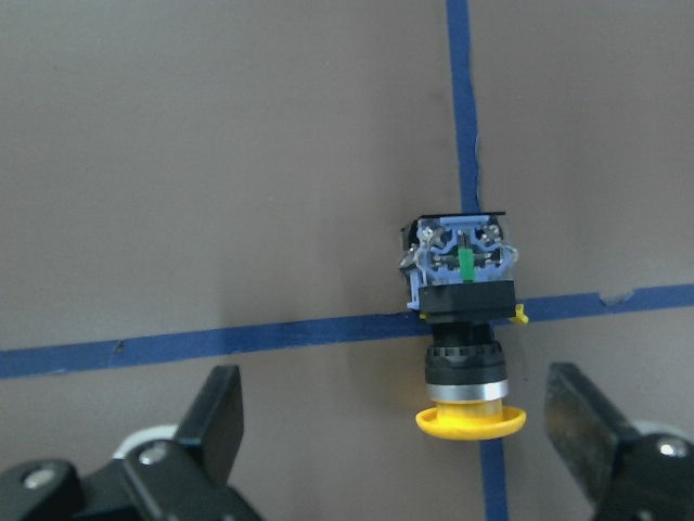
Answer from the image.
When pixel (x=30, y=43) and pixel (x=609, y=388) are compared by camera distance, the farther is pixel (x=609, y=388).
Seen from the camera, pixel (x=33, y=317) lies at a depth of 17.9 cm.
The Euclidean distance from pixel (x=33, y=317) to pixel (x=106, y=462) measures 5.8 cm.
